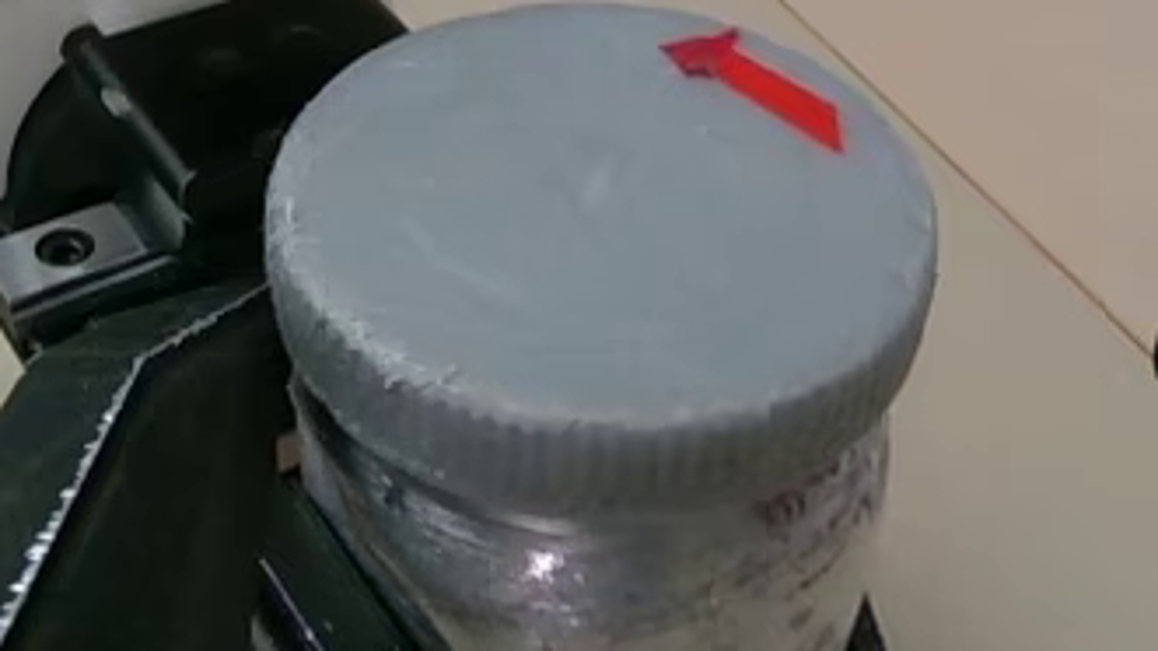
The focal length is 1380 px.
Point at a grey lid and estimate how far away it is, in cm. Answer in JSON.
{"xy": [575, 285], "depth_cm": 8.7}
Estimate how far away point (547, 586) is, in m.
0.088
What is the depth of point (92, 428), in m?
0.070
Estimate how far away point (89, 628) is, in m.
0.064
